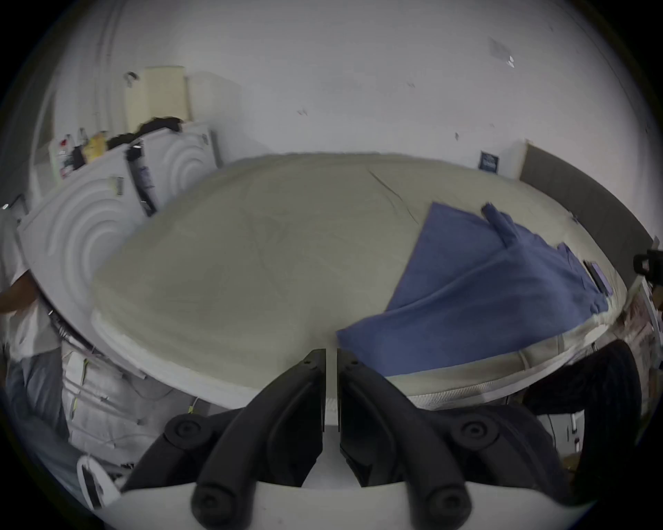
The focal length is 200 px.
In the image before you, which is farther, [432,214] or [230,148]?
[230,148]

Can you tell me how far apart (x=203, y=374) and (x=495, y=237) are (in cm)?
59.4

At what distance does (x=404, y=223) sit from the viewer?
0.38 m

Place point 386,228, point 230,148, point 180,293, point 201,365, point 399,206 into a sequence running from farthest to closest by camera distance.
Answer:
point 230,148 > point 399,206 > point 386,228 > point 180,293 > point 201,365

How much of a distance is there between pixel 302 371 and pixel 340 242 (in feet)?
0.88

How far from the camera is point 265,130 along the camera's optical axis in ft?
3.31

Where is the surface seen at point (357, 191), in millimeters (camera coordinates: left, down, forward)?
(-67, -197, 494)

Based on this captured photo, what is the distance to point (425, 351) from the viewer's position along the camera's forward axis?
195mm

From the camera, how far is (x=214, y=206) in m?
0.47

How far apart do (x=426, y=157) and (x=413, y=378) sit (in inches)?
51.10

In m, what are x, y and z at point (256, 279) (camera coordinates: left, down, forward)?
(0.111, 0.020, 0.275)

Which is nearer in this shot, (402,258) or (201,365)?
(201,365)

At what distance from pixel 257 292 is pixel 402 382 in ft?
0.70

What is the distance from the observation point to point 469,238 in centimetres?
33.3

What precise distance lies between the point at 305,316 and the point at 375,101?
4.003 feet

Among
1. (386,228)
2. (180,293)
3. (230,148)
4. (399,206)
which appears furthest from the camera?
(230,148)

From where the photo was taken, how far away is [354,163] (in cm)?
73.1

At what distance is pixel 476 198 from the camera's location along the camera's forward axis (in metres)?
0.51

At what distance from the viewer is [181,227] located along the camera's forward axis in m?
0.40

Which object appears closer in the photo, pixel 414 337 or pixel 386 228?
pixel 414 337

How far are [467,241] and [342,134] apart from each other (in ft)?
3.39

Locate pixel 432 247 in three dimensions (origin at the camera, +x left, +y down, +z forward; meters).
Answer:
(-0.178, -0.032, 0.315)

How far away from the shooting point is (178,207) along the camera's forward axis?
0.50 m
